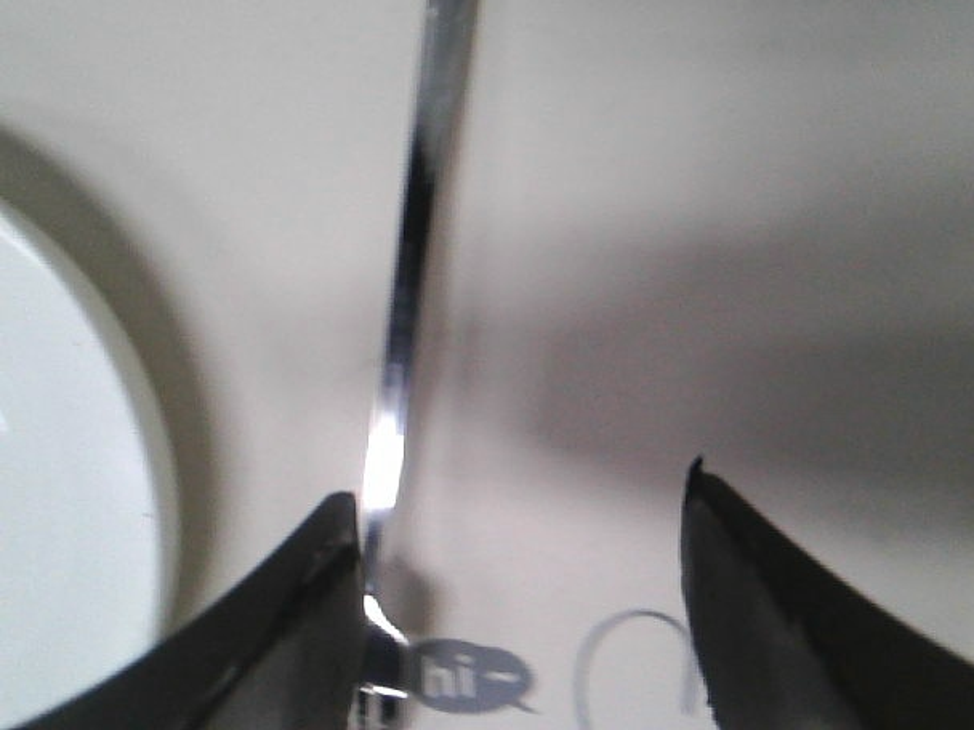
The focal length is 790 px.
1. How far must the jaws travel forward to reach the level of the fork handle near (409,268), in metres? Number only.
0.063
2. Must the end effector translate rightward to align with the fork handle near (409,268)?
no
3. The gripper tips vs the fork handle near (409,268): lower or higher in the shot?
lower
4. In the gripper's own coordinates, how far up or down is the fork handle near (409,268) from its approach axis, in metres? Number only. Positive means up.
0.024
